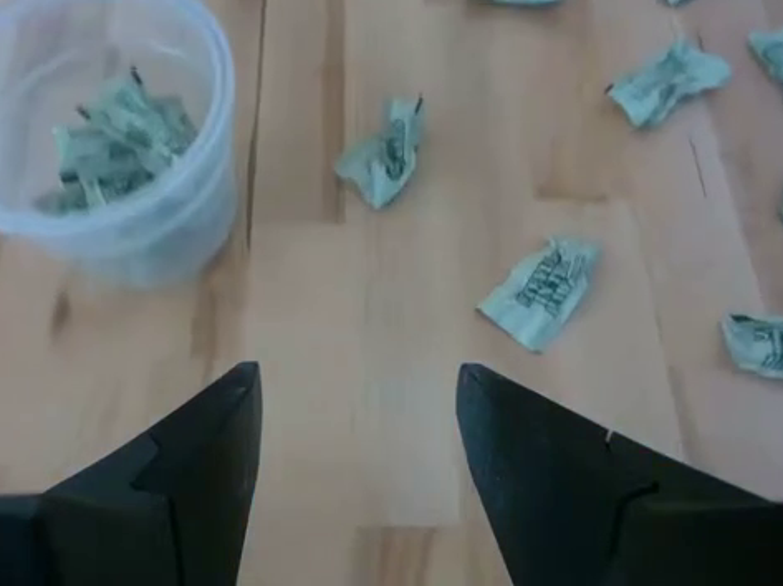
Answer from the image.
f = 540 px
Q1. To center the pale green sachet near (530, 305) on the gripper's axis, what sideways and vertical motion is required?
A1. Move the gripper 8.1 cm right and 2.6 cm down.

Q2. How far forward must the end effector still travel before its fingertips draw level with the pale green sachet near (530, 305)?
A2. The pale green sachet near (530, 305): 11.3 cm.

